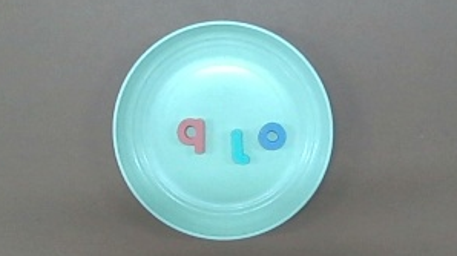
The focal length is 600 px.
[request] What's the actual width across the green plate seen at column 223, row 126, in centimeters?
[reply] 19.5 cm
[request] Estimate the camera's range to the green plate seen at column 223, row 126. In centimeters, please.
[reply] 55.0 cm
